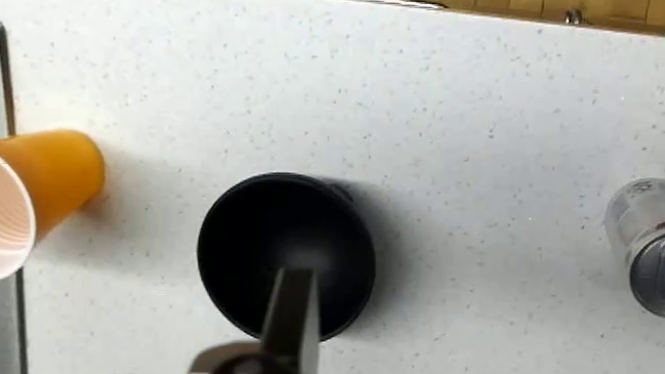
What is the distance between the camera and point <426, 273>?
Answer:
As far as I can tell, point <426, 273> is 21.5 inches from the camera.
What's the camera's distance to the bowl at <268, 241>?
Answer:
In camera coordinates, the bowl at <268, 241> has a depth of 21.4 inches.
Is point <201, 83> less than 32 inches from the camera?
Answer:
Yes
